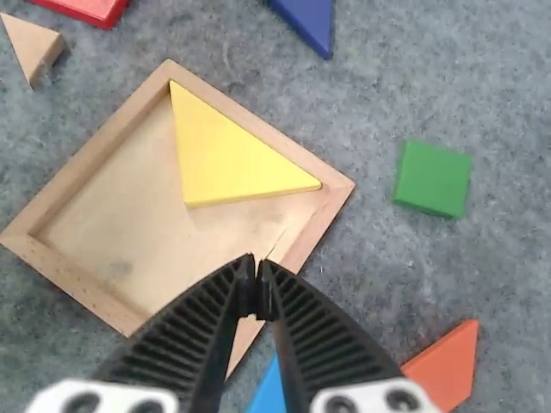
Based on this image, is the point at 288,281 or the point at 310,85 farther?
the point at 310,85

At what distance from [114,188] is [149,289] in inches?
2.11

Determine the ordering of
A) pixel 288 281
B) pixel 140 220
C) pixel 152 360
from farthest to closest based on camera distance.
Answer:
pixel 140 220 → pixel 288 281 → pixel 152 360

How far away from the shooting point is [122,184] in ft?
0.641

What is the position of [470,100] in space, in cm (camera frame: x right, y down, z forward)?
(11.0, -6.3, 23.0)

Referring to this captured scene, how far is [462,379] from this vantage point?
0.180m

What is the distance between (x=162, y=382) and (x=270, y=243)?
0.118 m

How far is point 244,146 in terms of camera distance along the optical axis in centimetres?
19.9

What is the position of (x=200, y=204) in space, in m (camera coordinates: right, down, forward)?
(-0.041, -0.001, 0.192)

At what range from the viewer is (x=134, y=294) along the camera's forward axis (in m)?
0.182

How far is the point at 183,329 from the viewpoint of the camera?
0.094 m

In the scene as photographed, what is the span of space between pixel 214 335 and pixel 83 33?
20.4cm

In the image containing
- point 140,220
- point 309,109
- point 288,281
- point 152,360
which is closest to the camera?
point 152,360

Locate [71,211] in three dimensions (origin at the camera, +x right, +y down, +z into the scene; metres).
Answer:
(-0.103, 0.002, 0.190)

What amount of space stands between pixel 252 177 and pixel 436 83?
12.6cm

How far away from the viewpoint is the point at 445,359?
0.181m

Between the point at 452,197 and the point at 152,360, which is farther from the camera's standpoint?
the point at 452,197

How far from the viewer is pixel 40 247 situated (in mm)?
179

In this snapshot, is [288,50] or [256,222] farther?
[288,50]

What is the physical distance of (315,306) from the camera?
105mm

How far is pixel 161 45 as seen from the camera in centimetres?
22.1

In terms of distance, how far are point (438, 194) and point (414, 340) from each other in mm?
74

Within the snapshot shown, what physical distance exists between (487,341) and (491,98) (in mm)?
139
